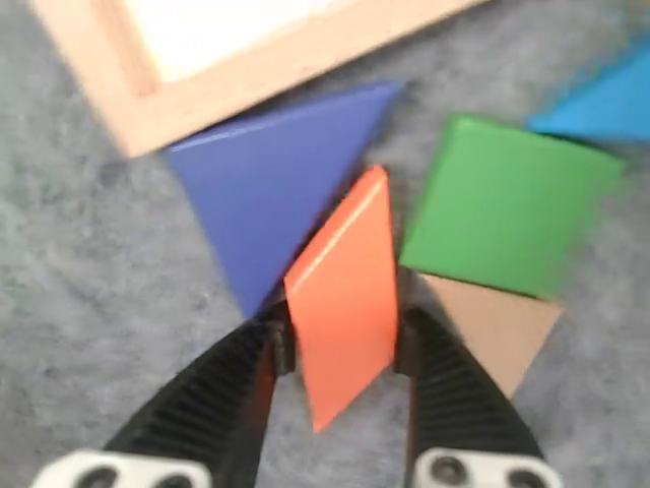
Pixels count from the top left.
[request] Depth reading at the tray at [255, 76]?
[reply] 85 mm
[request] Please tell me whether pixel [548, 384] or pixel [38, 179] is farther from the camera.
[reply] pixel [548, 384]
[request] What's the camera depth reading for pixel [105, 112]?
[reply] 89 mm
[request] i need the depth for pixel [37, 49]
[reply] 92 mm
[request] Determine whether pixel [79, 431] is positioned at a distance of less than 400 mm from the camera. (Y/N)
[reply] Y
